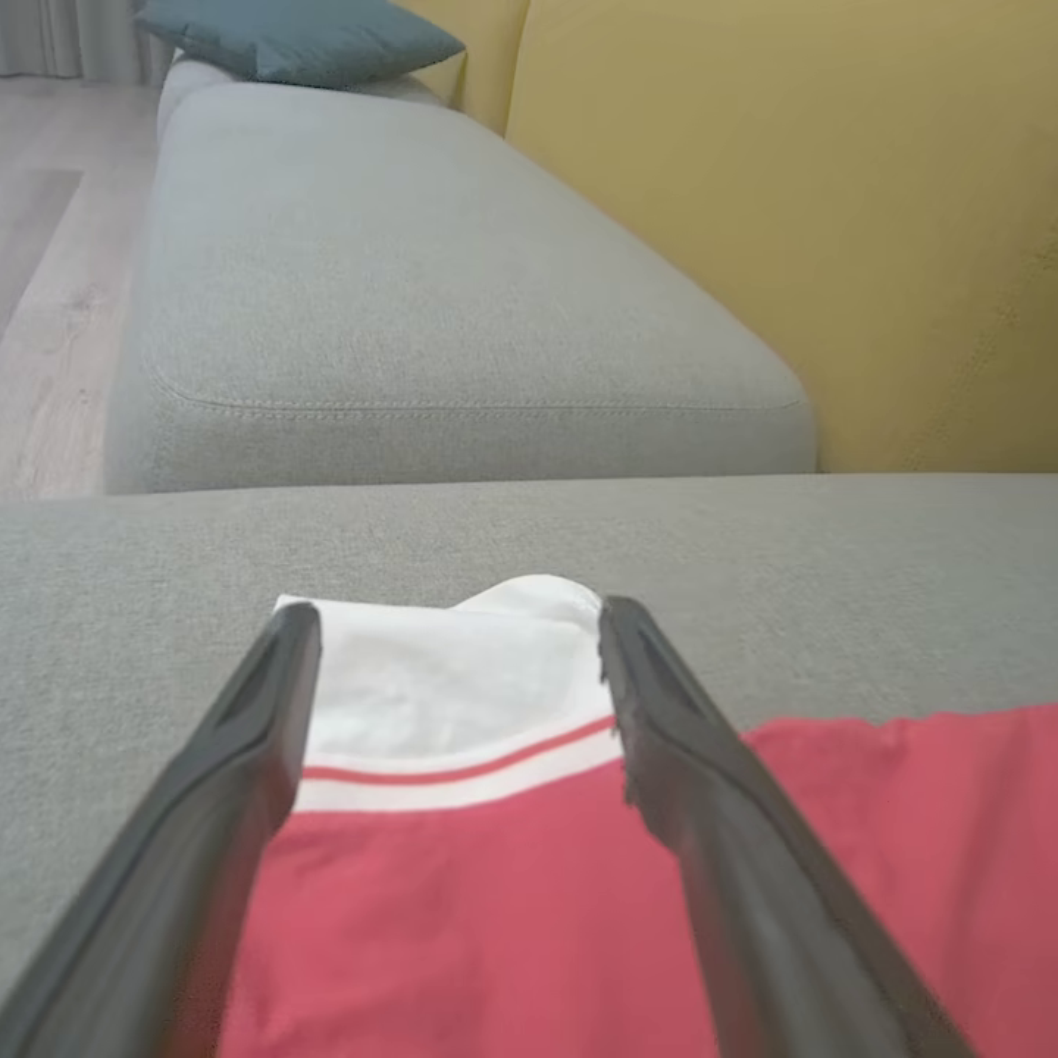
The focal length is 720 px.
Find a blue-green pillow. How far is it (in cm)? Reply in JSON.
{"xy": [288, 41], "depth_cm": 124.9}
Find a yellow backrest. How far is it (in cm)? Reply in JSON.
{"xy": [994, 193], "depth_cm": 49.6}
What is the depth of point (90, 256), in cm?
145.1
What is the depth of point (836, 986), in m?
0.053
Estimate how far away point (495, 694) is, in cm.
22.1
